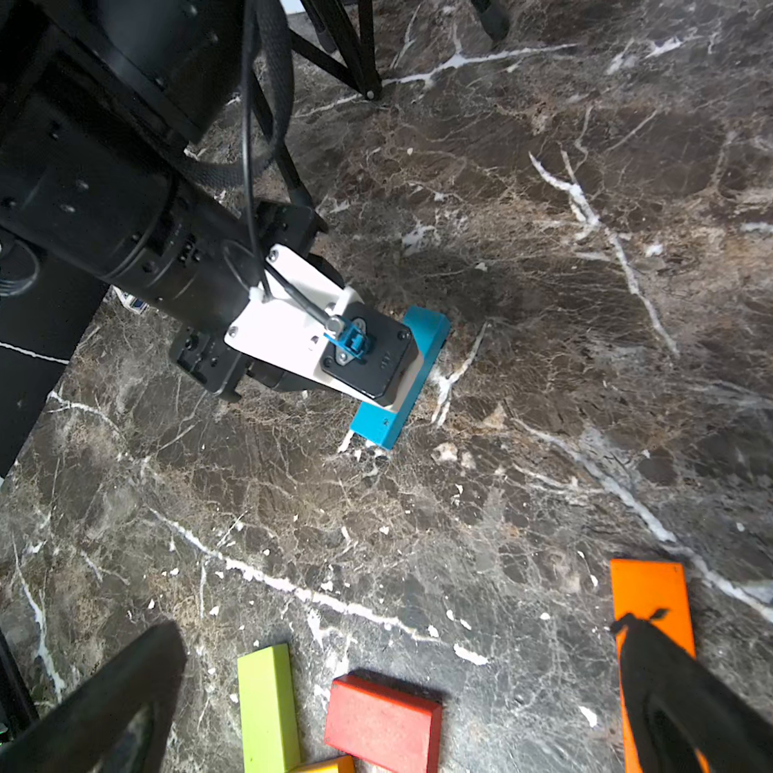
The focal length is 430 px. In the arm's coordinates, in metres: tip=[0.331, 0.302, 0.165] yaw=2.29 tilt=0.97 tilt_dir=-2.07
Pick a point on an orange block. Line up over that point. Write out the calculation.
Orange block: pixel (650, 591)
Spot straight below the gripper: (528, 623)
Offset right in the picture ≈ 0.057 m
Offset up in the picture ≈ 0.013 m
Picture right, in the arm's axes = (cos(yaw), sin(yaw)) = (cos(2.29), sin(2.29)) = (-0.659, 0.752)
Picture up, in the arm's axes = (-sin(yaw), cos(yaw)) = (-0.752, -0.659)
Move = offset right × picture right + offset up × picture up = 0.057 × (-0.659, 0.752) + 0.013 × (-0.752, -0.659) = (-0.047, 0.034) m
Goal = tip + move = (0.331, 0.302) + (-0.047, 0.034) = (0.284, 0.336) m
Length of the move = √((-0.047)² + 0.034²) = 0.058 m
Lined up before the move (within 0.02 m)? 0.058 ≥ 0.02, so no
